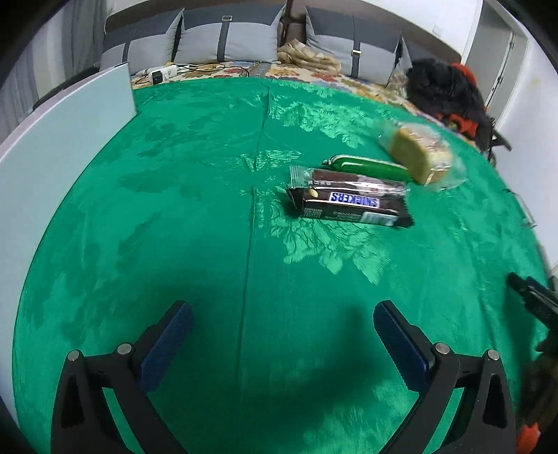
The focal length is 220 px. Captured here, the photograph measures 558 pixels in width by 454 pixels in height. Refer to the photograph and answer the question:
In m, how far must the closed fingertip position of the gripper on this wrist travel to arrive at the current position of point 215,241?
0.057

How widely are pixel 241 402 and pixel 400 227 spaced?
18.0 cm

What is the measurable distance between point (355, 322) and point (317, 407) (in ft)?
0.186

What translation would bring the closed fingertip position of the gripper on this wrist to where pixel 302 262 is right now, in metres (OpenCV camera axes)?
(0.014, -0.020, 0.010)

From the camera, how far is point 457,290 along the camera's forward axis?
14.1cm

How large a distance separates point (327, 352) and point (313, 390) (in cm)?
2.4

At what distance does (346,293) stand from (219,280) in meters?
0.080

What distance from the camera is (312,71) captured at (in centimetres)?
79.9

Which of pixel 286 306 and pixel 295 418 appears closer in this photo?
pixel 295 418

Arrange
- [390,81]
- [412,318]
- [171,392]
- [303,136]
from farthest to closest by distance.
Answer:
1. [390,81]
2. [303,136]
3. [412,318]
4. [171,392]

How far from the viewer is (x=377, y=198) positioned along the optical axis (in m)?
0.164

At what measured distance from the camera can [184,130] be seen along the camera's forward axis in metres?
0.221

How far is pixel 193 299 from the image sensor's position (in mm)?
117

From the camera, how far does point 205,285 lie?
12.3cm

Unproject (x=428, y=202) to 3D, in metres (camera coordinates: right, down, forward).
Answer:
(0.168, -0.043, 0.203)

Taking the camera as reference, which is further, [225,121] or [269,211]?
[225,121]

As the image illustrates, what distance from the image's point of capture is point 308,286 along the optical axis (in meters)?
0.131

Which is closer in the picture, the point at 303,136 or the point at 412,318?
the point at 412,318

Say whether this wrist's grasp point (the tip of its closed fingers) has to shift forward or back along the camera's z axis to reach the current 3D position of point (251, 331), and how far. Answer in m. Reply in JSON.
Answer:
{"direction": "back", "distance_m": 0.019}

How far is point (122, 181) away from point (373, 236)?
0.237 meters

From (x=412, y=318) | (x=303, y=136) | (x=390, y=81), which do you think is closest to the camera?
(x=412, y=318)

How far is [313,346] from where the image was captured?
0.111 metres

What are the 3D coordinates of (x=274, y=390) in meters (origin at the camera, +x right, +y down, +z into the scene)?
(-0.004, 0.080, 0.094)

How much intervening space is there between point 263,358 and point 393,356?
0.220 feet

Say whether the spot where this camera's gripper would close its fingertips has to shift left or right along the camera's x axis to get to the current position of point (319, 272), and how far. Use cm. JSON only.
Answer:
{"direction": "right", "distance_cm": 2.5}

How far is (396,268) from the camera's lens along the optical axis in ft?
0.483

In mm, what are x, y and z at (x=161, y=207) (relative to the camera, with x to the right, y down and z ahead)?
(-96, -26, 152)
